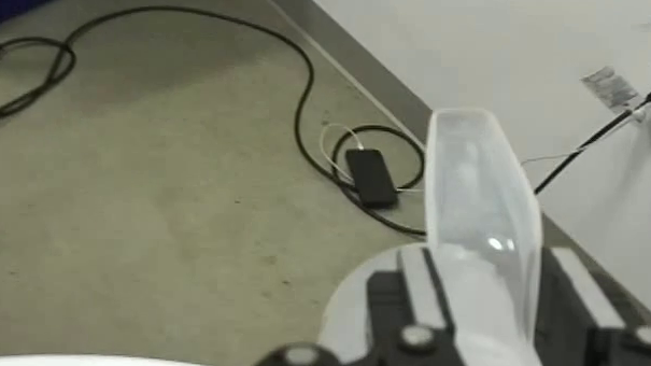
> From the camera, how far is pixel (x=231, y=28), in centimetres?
About 176.9 centimetres
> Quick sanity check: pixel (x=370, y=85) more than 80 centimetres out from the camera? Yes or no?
Yes
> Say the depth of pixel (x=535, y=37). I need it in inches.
About 51.1 inches
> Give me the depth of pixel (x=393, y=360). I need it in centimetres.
About 12.2 centimetres
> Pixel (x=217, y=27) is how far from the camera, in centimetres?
About 176.5 centimetres
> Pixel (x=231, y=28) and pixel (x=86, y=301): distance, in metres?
About 0.756 metres
